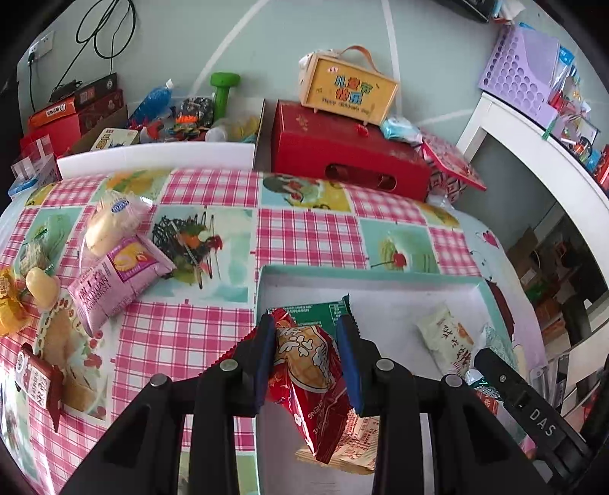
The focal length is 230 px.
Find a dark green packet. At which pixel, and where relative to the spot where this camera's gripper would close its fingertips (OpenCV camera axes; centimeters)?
(321,310), offset (1.5, 0.4, 5.5)

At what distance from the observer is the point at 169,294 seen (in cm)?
19.0

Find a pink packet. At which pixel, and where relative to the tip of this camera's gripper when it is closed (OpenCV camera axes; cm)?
(117, 280), offset (-15.7, -1.9, 2.1)

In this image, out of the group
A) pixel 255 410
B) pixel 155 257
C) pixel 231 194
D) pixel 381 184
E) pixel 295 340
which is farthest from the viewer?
pixel 381 184

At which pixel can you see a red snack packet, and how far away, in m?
(310, 375), 0.095 m

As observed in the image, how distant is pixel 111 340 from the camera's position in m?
0.146

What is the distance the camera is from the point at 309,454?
0.119 metres

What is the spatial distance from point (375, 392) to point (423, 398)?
1.8cm

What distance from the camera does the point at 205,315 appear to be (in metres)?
0.188

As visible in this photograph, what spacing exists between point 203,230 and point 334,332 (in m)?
0.172

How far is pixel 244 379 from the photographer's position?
0.236 ft

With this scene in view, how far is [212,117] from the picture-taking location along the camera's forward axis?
1.522ft

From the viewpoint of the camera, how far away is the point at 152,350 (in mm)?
155

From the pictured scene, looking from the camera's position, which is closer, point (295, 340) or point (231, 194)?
point (295, 340)

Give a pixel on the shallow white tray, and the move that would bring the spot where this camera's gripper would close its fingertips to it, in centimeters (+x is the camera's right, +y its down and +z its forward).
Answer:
(365,283), offset (6.3, -1.3, 10.0)

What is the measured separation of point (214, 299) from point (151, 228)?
0.389ft

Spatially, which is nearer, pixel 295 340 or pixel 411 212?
pixel 295 340

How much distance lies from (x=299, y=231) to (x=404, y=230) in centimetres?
15.2

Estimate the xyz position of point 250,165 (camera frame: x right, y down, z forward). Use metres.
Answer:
(-0.081, -0.148, 0.330)

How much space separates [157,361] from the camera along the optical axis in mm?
151

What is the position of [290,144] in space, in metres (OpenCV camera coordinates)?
(-0.021, -0.200, 0.361)

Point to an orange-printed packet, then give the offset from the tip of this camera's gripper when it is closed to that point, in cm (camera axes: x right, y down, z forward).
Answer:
(362, 444), offset (3.8, 8.2, -1.7)

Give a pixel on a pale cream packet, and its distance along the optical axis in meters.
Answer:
(449,341), 0.195 meters
